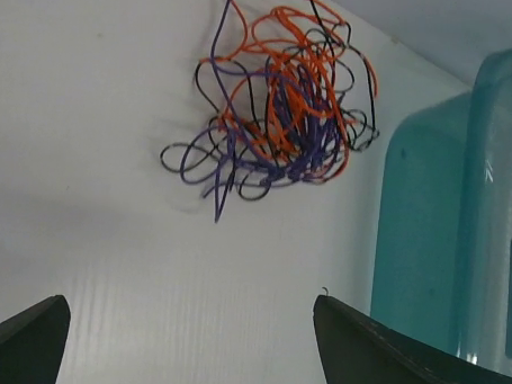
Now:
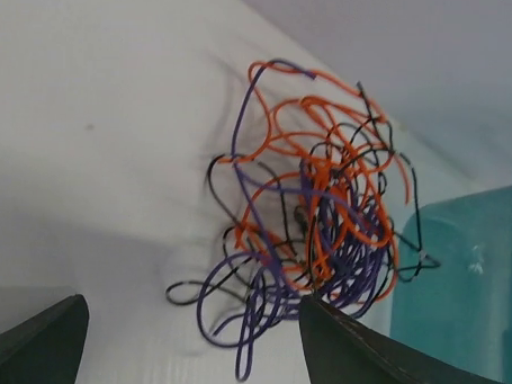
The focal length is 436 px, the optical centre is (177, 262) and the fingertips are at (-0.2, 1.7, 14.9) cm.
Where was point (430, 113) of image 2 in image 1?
[416, 24]
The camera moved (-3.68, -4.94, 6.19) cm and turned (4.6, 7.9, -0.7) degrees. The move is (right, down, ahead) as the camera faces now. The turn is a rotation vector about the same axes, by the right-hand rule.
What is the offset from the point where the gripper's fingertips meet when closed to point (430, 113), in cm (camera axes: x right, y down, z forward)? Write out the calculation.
Match in image 1: (416, 24)
Lens distortion: small
With the camera's turn undone = (416, 24) rotated by (-4.6, -7.9, 0.7) degrees = (338, 83)
Parallax in x = 338 - 430 = -92 px
Pixels from centre = 338 - 177 = 161 px
Depth = (focal length × move right - pixels from centre × move ahead) / parallax = (436 × (-3.68) - 161 × 6.19) / (-92) = (-1604.48 - 996.59) / (-92) = -2601.07 / (-92) = 28.3 cm
Right of the camera ≈ 17.2 cm
Down from the camera ≈ -10.1 cm
From the fingertips = (right, down, depth) - fingertips = (17.2, -10.1, 28.3) - (-0.2, 1.7, 14.9) = (17.4, -11.8, 13.4) cm
If I closed now, would that point be between the fingertips? no
